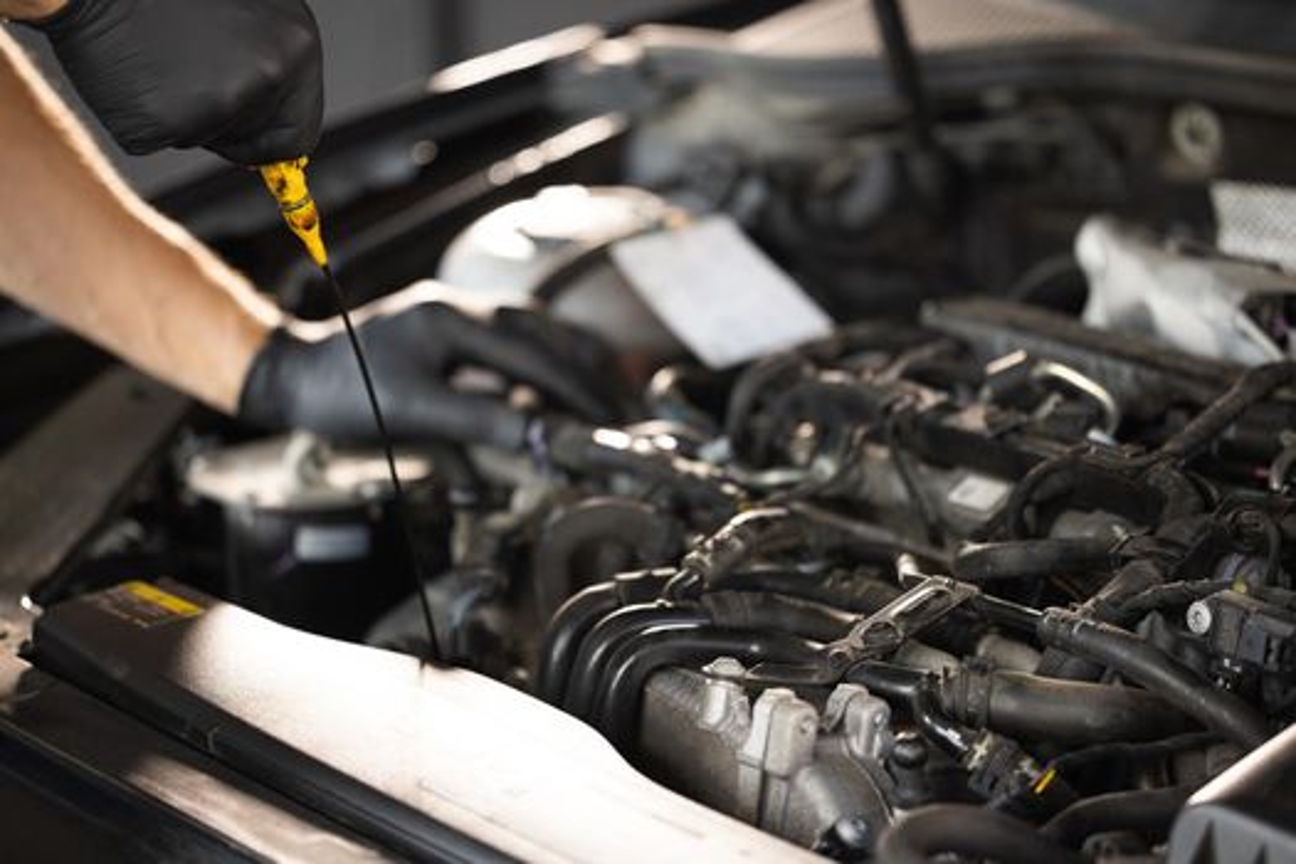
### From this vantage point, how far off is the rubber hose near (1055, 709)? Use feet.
About 3.9 ft.

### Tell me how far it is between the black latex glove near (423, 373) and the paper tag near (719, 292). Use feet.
About 0.8 ft.

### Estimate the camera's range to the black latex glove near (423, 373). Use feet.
About 5.4 ft.

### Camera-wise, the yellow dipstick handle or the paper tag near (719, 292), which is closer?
The yellow dipstick handle.

